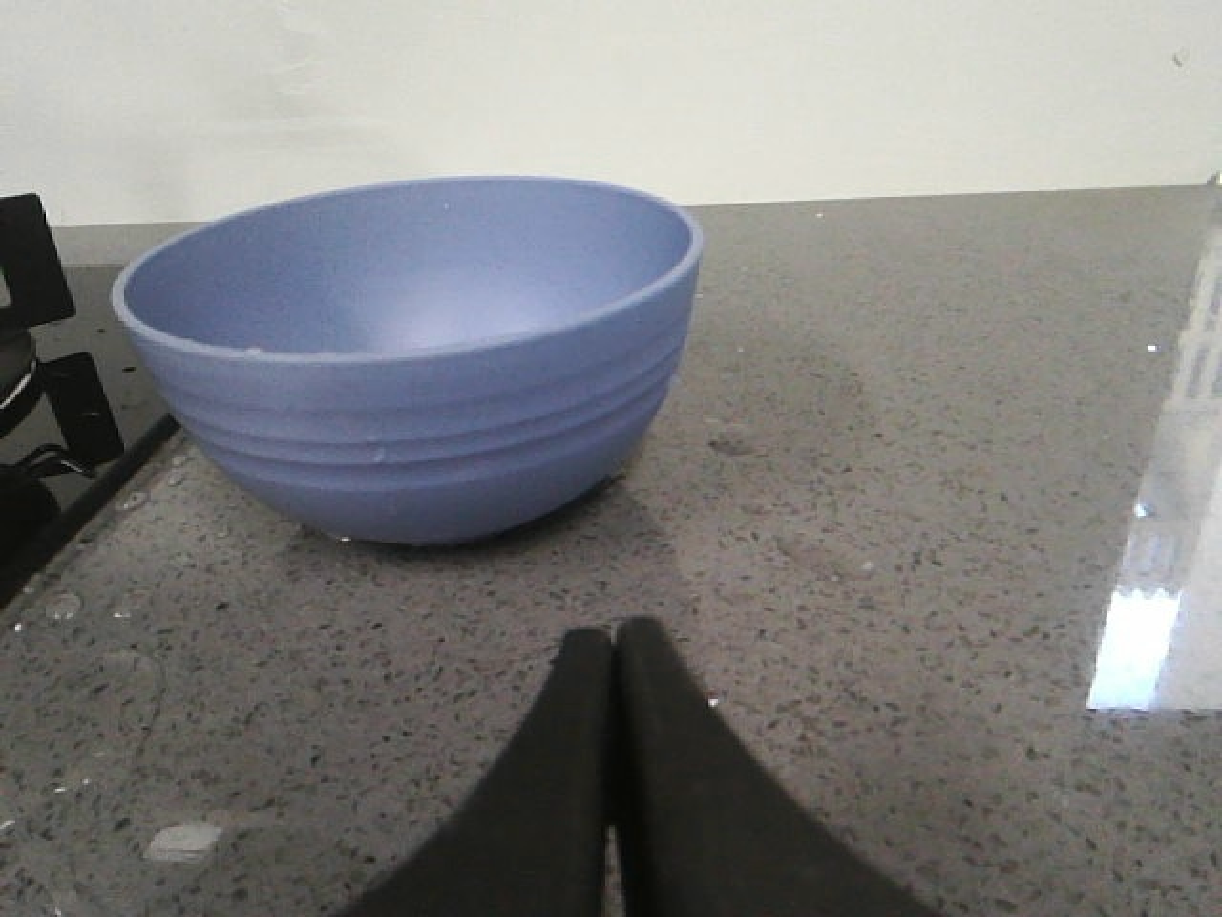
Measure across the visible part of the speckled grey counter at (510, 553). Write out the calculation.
Physical span ≈ 27.6 cm
Opposite edges: (75, 553), (1117, 553)
Apparent span = 1117 − 75 = 1042 px
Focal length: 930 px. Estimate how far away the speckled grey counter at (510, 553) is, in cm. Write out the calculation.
Depth = focal length × physical span / apparent span = 930 × 27.6 / 1042 = 24.6 cm
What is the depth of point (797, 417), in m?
0.309
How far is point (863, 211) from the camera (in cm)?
50.8
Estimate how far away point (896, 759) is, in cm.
18.4
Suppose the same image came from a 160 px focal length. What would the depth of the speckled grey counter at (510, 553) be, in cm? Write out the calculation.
Depth = focal length × physical span / apparent span = 160 × 27.6 / 1042 = 4.2 cm
